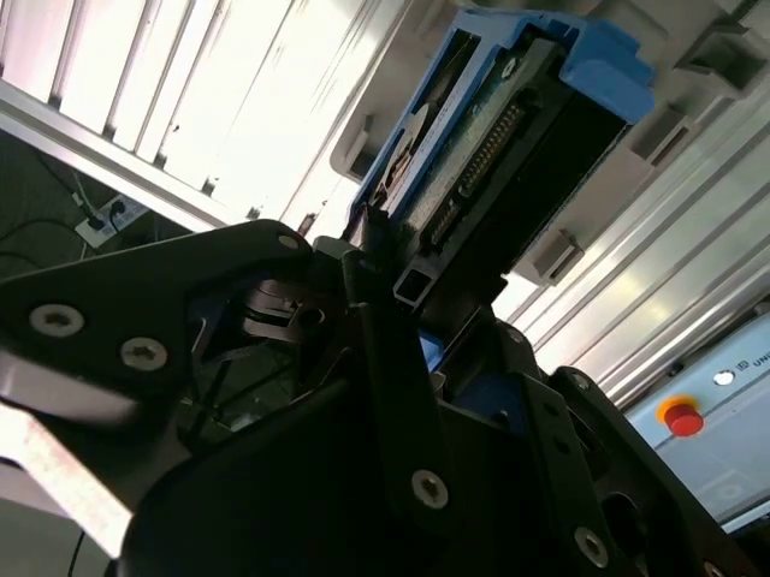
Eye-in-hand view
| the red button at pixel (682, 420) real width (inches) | 1.1 |
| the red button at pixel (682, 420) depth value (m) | 0.419 |
